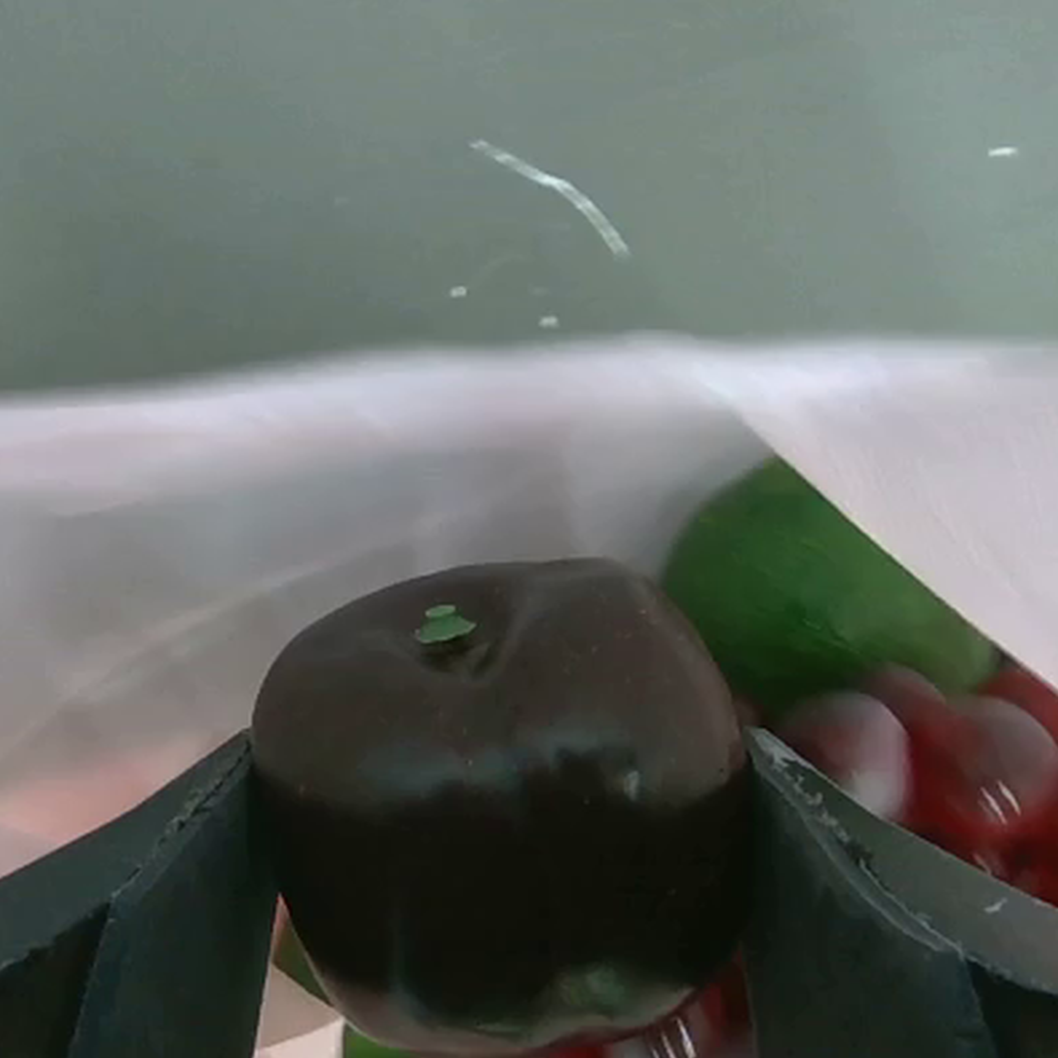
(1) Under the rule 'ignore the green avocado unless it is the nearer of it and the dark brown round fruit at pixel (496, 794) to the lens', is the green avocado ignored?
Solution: yes
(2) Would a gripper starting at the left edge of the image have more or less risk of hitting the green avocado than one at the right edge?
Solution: less
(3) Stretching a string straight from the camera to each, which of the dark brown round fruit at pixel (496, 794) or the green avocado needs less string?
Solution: the dark brown round fruit
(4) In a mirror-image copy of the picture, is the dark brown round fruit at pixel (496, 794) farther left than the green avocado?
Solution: no
